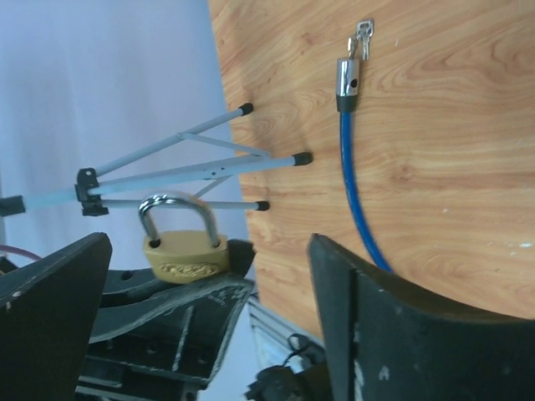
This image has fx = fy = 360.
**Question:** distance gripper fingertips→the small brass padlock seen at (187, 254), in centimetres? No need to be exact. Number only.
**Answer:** 2

